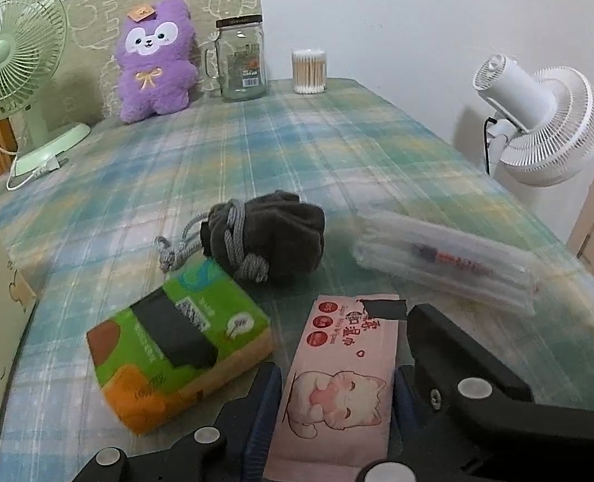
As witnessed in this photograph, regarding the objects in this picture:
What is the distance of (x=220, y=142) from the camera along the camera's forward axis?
35.4 cm

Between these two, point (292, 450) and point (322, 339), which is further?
point (322, 339)

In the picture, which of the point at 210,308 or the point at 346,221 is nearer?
the point at 210,308

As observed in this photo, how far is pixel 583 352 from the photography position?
0.390 feet

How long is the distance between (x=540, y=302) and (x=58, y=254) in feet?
1.087

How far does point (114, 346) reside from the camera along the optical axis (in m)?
0.120

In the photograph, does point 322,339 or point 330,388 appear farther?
point 322,339

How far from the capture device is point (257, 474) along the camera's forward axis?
0.064 metres

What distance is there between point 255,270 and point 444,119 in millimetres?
719

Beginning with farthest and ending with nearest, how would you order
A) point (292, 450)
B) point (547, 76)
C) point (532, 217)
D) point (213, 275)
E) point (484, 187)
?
point (547, 76)
point (484, 187)
point (532, 217)
point (213, 275)
point (292, 450)

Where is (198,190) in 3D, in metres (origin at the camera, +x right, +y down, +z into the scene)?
(-0.080, -0.042, 0.266)

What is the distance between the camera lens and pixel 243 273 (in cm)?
15.8

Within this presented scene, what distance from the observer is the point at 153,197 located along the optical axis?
269mm

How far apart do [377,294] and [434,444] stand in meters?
0.103

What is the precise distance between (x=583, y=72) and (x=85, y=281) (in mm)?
1169

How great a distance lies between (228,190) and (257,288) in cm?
11.4

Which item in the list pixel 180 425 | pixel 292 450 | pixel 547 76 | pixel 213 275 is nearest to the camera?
pixel 292 450

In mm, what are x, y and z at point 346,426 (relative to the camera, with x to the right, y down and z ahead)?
(15, 59, 96)

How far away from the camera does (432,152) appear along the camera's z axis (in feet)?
1.007

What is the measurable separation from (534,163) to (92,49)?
85.9 centimetres

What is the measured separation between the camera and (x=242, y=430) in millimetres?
71

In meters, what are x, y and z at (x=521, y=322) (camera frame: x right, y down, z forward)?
(0.113, 0.039, 0.141)

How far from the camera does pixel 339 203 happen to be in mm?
233
